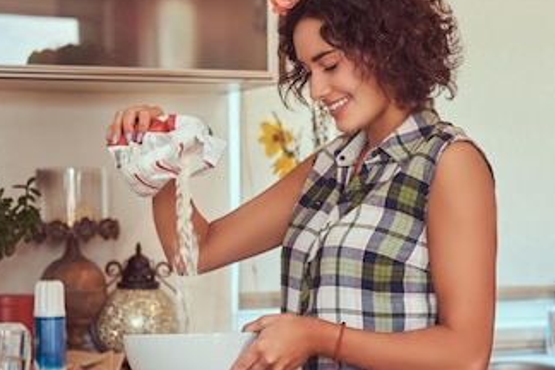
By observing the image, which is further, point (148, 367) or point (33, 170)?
point (33, 170)

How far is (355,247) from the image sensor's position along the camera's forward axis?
222 cm

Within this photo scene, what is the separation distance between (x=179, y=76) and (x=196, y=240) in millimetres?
897

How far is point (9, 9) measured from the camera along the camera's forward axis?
3.22 meters

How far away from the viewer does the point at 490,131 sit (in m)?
4.03

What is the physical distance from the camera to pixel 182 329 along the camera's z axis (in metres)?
3.01

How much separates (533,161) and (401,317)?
1.96 m

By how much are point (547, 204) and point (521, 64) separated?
1.29 ft

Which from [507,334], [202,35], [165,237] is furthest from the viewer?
[507,334]

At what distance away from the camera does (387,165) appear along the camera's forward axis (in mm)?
2279

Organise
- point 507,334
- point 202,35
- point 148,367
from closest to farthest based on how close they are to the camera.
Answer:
point 148,367 → point 202,35 → point 507,334

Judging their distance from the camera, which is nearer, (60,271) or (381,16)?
(381,16)

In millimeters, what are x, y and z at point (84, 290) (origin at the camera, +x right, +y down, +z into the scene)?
(-448, 245, 3459)

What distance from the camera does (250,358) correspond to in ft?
6.45

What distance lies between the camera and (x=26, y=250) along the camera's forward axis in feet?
11.8

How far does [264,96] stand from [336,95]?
59.7 inches

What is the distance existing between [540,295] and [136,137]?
6.56ft

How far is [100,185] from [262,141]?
1.38ft

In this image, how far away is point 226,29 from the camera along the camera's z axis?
3.40 m

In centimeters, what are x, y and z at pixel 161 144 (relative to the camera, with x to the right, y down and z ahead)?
(-18, -6, 230)

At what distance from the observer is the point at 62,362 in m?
3.07

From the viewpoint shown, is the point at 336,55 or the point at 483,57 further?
the point at 483,57

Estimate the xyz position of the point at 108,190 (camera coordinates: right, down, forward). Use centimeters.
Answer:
(-41, 2, 367)
